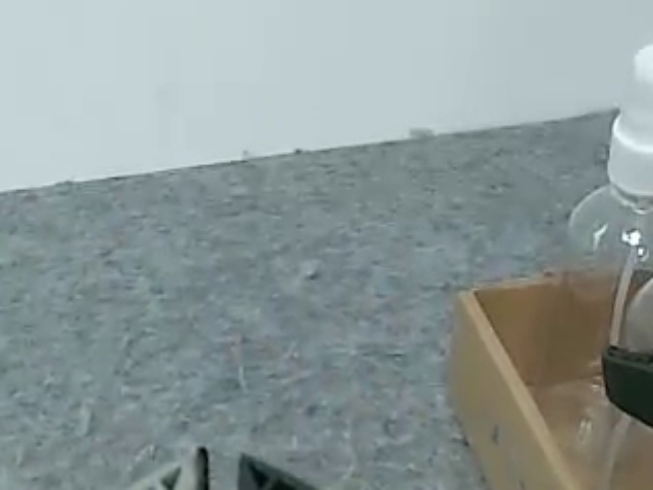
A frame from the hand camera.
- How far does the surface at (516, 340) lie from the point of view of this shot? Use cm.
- 33.3cm.
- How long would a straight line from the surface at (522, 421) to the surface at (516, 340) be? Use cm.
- 5.8cm.
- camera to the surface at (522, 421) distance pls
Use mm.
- 279mm.
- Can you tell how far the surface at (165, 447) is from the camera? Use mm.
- 338mm.
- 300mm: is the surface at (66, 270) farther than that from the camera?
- Yes.
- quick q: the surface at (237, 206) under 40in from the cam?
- Yes.
